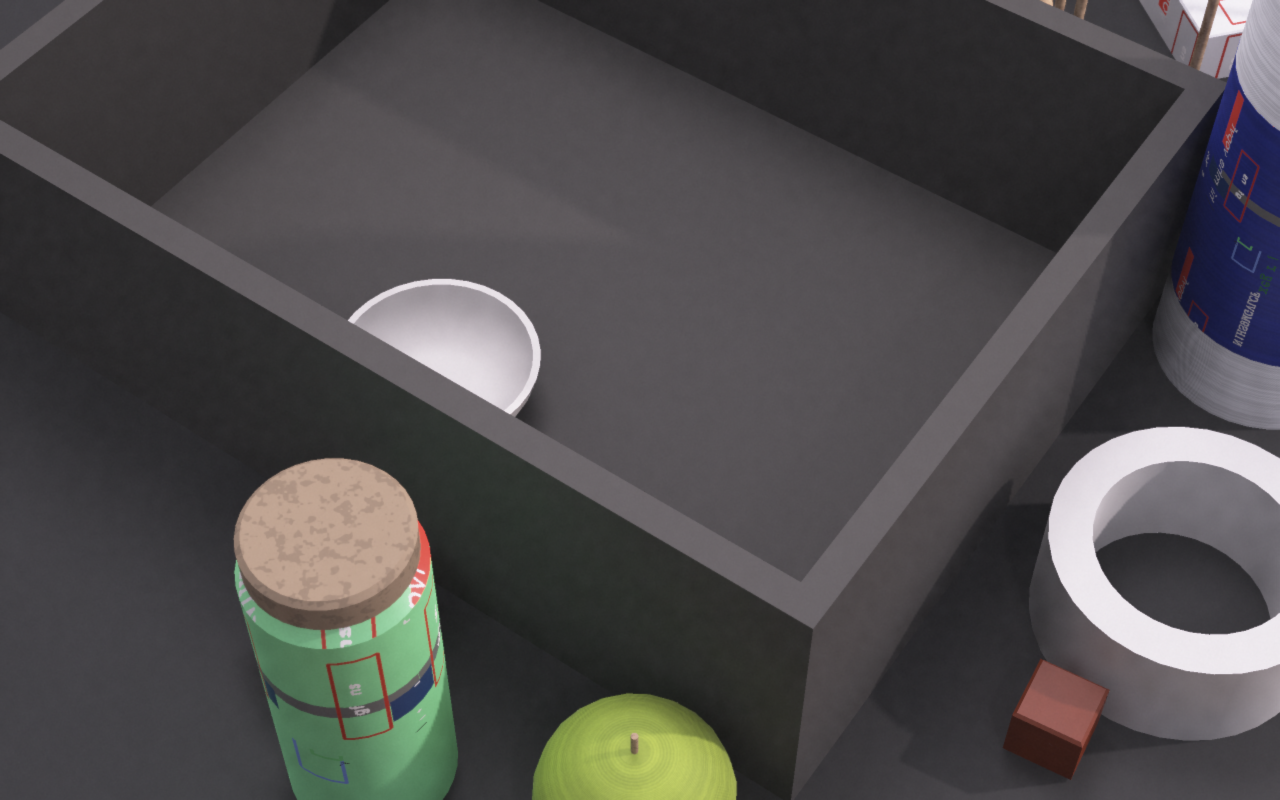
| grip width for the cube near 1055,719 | 2.8 cm |
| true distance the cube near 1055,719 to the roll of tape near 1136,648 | 3.8 cm |
